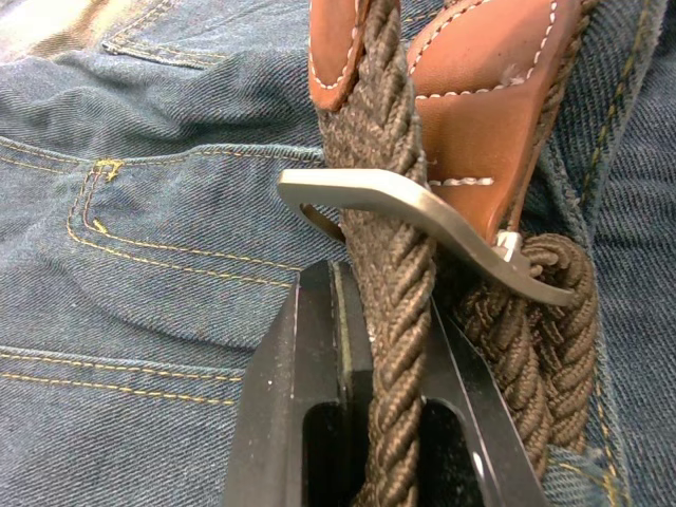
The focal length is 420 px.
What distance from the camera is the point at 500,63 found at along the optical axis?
77 mm

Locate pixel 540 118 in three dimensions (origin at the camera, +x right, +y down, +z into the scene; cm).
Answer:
(3.7, -2.4, 7.4)

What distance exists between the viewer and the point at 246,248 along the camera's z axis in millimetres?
119

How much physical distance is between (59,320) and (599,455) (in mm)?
148

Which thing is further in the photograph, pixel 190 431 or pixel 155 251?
pixel 155 251

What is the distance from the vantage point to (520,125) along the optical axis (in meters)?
0.072

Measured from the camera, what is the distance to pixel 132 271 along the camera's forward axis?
0.419ft

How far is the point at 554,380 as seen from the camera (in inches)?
2.86

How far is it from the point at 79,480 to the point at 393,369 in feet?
0.301

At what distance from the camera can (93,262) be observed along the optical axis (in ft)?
0.445

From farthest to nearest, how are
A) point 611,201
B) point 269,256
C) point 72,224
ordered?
1. point 72,224
2. point 269,256
3. point 611,201

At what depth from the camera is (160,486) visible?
0.095 metres

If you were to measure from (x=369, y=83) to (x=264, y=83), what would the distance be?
66mm

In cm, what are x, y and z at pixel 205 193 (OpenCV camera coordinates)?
(-3.9, -1.7, 12.7)

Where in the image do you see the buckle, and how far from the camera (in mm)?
[412,200], 55 mm

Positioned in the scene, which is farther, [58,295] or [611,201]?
[58,295]

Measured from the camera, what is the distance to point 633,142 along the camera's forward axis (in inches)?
3.62

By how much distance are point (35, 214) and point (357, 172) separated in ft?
0.542

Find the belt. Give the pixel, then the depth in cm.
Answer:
[396,264], 6.0 cm
